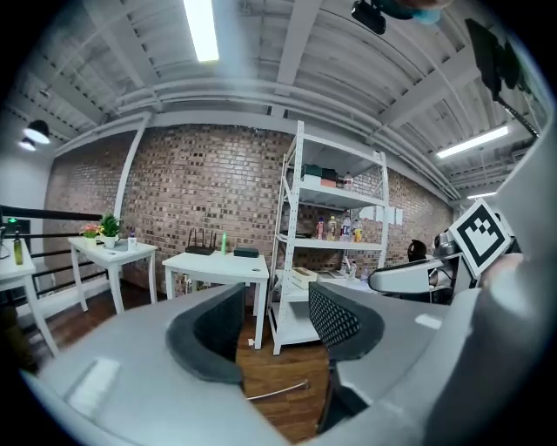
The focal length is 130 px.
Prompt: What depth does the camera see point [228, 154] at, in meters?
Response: 1.455m.

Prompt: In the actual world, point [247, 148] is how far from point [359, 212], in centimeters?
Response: 173.9cm.

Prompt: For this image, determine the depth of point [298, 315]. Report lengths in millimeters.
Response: 1206mm.

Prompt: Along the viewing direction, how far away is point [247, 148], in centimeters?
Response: 149.9cm.

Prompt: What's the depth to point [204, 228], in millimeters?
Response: 1378mm.

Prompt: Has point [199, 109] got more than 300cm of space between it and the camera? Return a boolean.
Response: False

